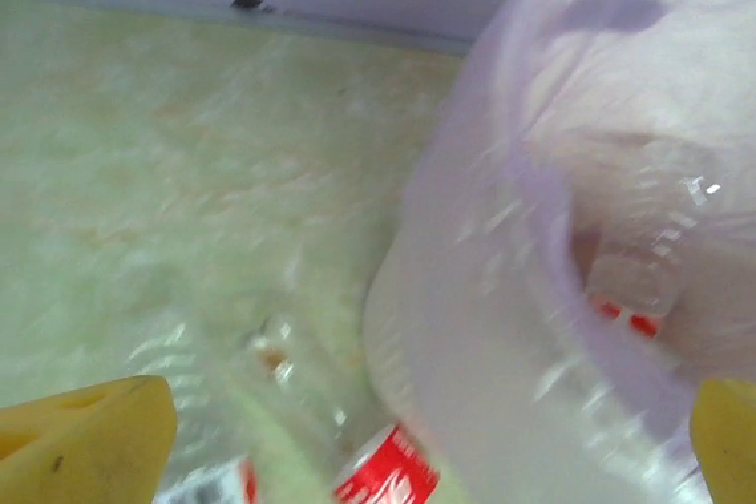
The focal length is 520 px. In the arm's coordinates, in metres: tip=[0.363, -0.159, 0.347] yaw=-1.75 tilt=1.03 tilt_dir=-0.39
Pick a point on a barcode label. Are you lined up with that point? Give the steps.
Barcode label: at (219, 498)
Going straight down, the gripper lands at: (280, 449)
Error right in the image ~ -0.034 m
Error up in the image ~ -0.030 m
Image right, in the arm's axes = (cos(yaw), sin(yaw)) = (cos(-1.75), sin(-1.75)) = (-0.178, -0.984)
Image up, in the arm's axes = (-sin(yaw), cos(yaw)) = (0.984, -0.178)
Move = error right * image right + error up * image up = -0.034 * (-0.178, -0.984) + (-0.030) * (0.984, -0.178) = (-0.023, 0.039) m
Target = tip + move = (0.363, -0.159) + (-0.023, 0.039) = (0.340, -0.120) m
Distance to move = sqrt((-0.023)**2 + 0.039**2) = 0.045 m
Lined up (within 0.02 m)? 0.045 >= 0.02, so no
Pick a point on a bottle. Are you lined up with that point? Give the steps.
Bottle: at (666, 194)
Going straight down, the gripper lands at: (280, 449)
Error right in the image ~ 0.232 m
Error up in the image ~ 0.167 m
Image right, in the arm's axes = (cos(yaw), sin(yaw)) = (cos(-1.75), sin(-1.75)) = (-0.178, -0.984)
Image up, in the arm's axes = (-sin(yaw), cos(yaw)) = (0.984, -0.178)
Move = error right * image right + error up * image up = 0.232 * (-0.178, -0.984) + 0.167 * (0.984, -0.178) = (0.123, -0.258) m
Target = tip + move = (0.363, -0.159) + (0.123, -0.258) = (0.486, -0.417) m
Distance to move = sqrt(0.123**2 + (-0.258)**2) = 0.286 m
Lined up (within 0.02 m)? 0.286 >= 0.02, so no
